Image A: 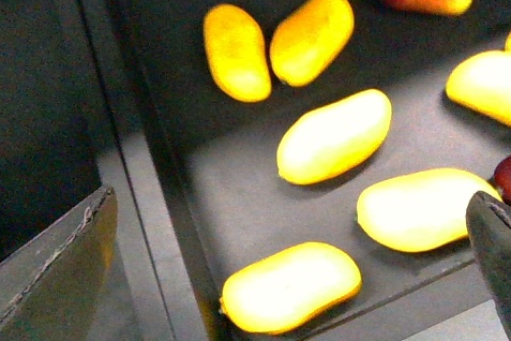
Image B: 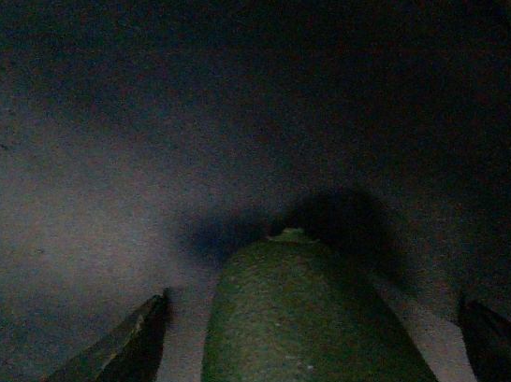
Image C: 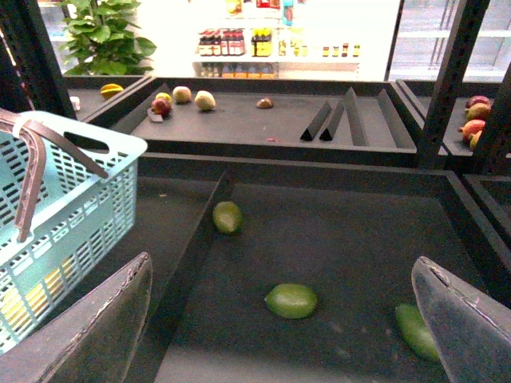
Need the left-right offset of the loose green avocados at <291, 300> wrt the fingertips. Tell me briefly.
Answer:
0.050 metres right, approximately.
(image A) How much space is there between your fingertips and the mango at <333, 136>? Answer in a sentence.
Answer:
That's about 0.293 metres.
